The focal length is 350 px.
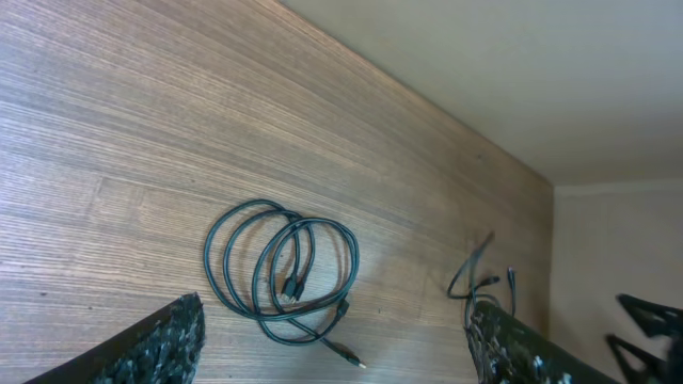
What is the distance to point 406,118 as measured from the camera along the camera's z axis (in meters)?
0.59

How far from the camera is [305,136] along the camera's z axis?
1.535 ft

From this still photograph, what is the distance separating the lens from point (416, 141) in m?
0.60

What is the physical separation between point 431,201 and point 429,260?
0.10m

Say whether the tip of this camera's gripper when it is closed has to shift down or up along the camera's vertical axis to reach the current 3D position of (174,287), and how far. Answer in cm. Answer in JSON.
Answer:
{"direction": "down", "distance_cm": 6.4}

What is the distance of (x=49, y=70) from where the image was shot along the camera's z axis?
311 millimetres

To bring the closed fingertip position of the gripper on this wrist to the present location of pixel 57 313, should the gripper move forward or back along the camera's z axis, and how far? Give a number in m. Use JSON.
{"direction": "forward", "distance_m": 0.204}

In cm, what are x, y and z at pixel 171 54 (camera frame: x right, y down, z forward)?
(-18.6, -15.0, 37.4)

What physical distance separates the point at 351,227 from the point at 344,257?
44 millimetres

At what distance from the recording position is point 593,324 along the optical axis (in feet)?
2.52

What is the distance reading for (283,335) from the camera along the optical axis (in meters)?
0.42

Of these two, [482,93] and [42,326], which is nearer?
[42,326]

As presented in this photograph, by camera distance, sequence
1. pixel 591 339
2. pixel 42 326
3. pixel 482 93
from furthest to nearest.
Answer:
pixel 591 339 → pixel 482 93 → pixel 42 326

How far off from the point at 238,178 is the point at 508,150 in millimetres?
619

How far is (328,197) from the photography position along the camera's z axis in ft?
1.58

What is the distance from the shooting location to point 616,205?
801mm

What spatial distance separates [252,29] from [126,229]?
27.9cm

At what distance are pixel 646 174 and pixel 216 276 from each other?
2.948 ft

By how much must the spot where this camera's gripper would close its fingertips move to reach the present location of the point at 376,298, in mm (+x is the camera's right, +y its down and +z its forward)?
(51, 124, 423)

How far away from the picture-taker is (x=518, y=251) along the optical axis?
0.78 meters

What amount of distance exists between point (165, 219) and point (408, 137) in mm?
395

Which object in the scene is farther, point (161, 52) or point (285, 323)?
point (285, 323)

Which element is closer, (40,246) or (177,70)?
(40,246)

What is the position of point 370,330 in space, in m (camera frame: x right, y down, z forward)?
(0.042, 0.202, 0.507)

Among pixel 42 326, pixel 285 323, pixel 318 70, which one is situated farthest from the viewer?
pixel 318 70

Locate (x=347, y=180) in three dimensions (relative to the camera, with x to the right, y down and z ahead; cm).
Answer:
(0.7, -1.7, 50.3)

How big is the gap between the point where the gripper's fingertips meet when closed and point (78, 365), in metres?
0.06
